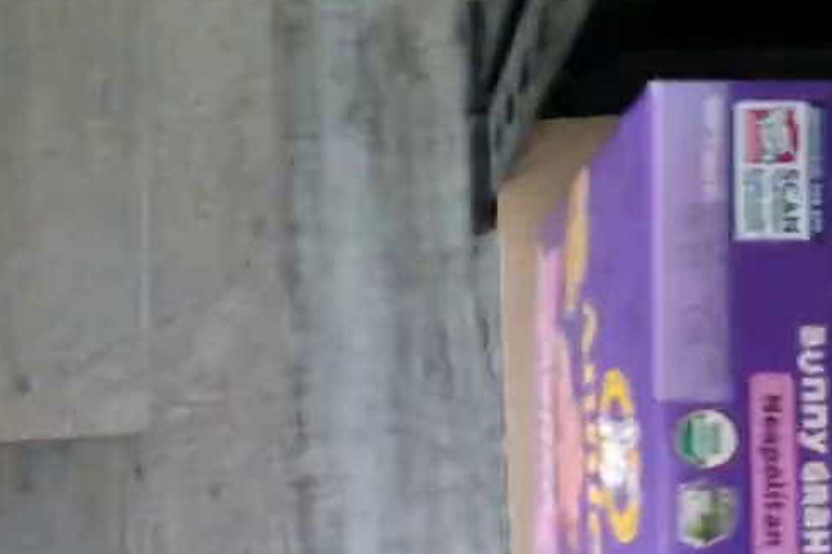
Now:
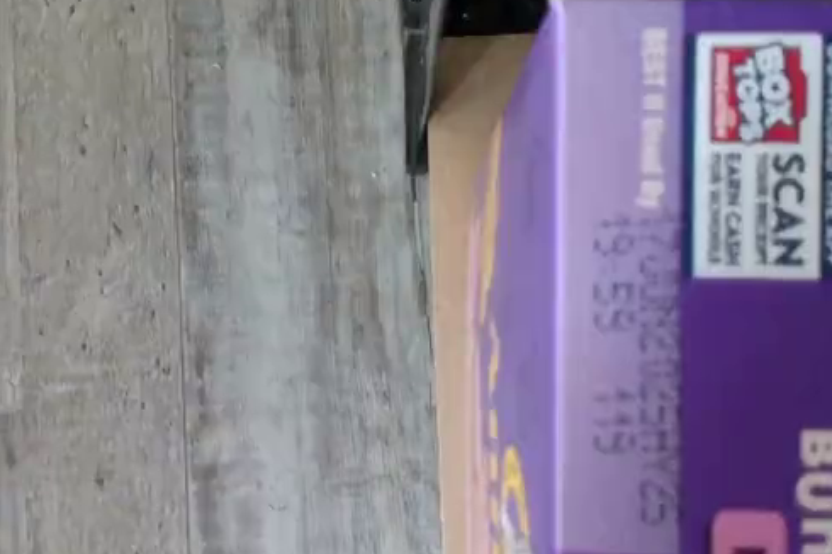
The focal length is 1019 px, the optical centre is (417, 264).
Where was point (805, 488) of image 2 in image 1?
[804, 359]
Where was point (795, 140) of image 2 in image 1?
[793, 161]
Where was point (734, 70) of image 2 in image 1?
[757, 122]
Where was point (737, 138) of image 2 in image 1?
[760, 161]
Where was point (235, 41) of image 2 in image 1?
[329, 127]
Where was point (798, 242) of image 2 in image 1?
[797, 218]
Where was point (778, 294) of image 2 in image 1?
[785, 249]
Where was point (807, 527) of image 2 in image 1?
[805, 382]
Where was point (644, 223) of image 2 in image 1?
[706, 209]
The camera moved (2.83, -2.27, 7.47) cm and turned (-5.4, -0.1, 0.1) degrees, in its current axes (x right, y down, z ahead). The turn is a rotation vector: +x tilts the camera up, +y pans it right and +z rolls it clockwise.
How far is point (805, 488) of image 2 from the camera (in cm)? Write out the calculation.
In image 1: (804, 359)
Lens distortion: small
Without the rotation = (804, 359) rotated by (5.4, 0.1, -0.1) degrees = (804, 262)
Disparity in y = 262 − 488 = -226 px
Pixels from centre = 262 − 264 = -2 px
Depth = (focal length × move down − pixels from centre × move ahead) / disparity = (1019 × (-2.27) − (-2) × 7.47) / (-226) = (-2313.13 − (-14.94)) / (-226) = -2298.19 / (-226) = 10.2 cm
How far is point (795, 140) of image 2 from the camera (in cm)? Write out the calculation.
In image 1: (793, 161)
Lens distortion: small
Without the rotation = (793, 161) rotated by (5.4, 0.1, -0.1) degrees = (800, 62)
Disparity in y = 62 − 140 = -78 px
Pixels from centre = 62 − 264 = -202 px
Depth = (focal length × move down − pixels from centre × move ahead) / disparity = (1019 × (-2.27) − (-202) × 7.47) / (-78) = (-2313.13 − (-1508.94)) / (-78) = -804.19 / (-78) = 10.3 cm
